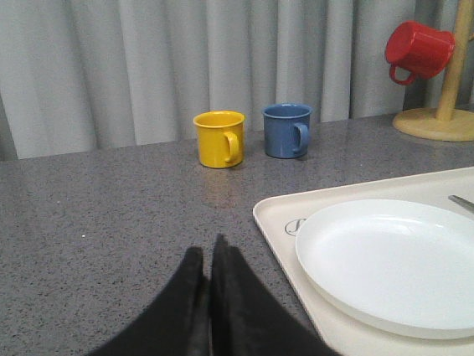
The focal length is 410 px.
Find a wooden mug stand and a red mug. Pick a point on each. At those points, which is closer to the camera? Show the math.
Wooden mug stand: pixel (445, 123), depth ≈ 69.6 cm
Red mug: pixel (418, 48), depth ≈ 61.3 cm
Depths: 61.3 < 69.6
Answer: red mug
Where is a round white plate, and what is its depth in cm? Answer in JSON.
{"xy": [397, 264], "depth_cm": 37.9}
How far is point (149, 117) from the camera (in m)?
0.72
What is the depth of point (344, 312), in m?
0.33
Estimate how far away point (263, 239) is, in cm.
43.6
